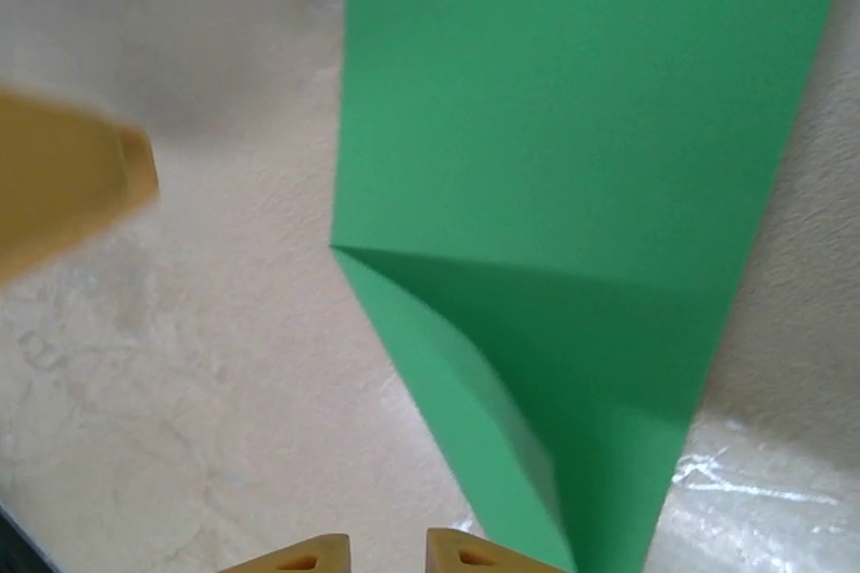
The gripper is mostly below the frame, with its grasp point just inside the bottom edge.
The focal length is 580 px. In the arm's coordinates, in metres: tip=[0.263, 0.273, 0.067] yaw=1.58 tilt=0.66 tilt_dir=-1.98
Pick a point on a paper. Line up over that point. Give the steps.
Paper: at (581, 207)
Spot straight below the gripper: (527, 449)
Error right in the picture ~ 0.010 m
Error up in the picture ~ 0.056 m
Picture right, in the arm's axes = (cos(yaw), sin(yaw)) = (cos(1.58), sin(1.58)) = (-0.009, 1.000)
Picture up, in the arm's axes = (-sin(yaw), cos(yaw)) = (-1.000, -0.009)
Move = error right * picture right + error up * picture up = 0.010 * (-0.009, 1.000) + 0.056 * (-1.000, -0.009) = (-0.056, 0.009) m
New position = tip + move = (0.263, 0.273) + (-0.056, 0.009) = (0.207, 0.282) m
Length of the move = sqrt((-0.056)**2 + 0.009**2) = 0.057 m
Already lined up (within 0.02 m)? 0.057 >= 0.02, so no
